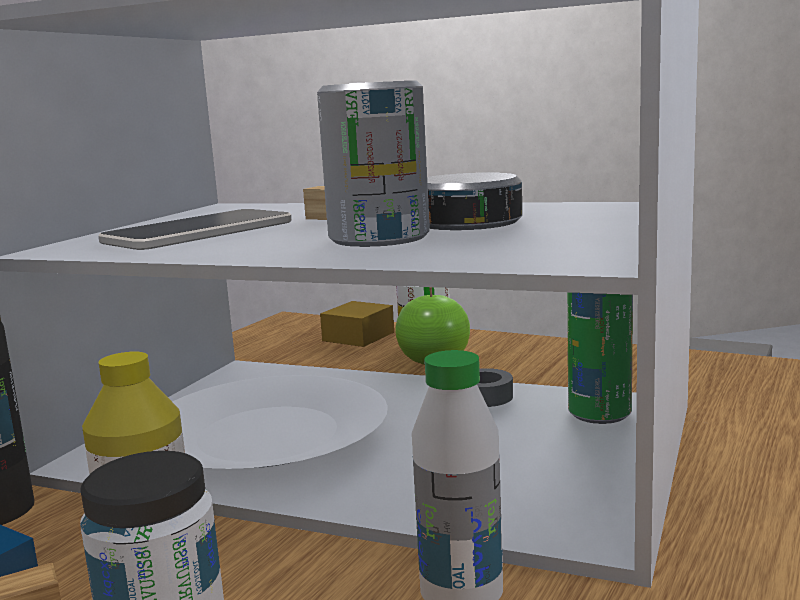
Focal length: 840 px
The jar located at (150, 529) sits 39.8 cm from the camera.
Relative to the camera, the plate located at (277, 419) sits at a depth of 73.6 cm.
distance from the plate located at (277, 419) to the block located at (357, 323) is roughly 25.9 cm
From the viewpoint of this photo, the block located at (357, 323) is 97.6 cm away.
